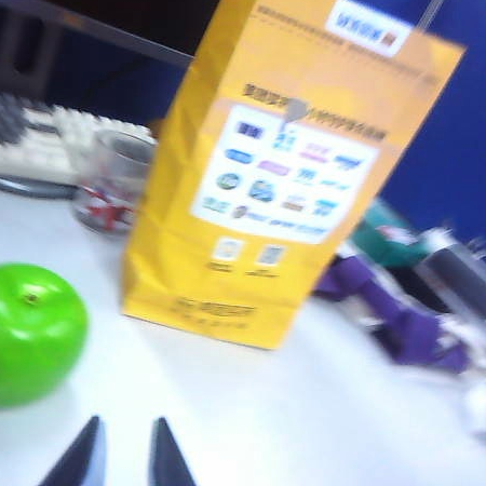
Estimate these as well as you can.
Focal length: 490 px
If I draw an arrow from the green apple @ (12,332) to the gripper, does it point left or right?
right
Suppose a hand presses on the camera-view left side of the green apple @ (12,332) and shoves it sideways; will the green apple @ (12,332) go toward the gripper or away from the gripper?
toward the gripper
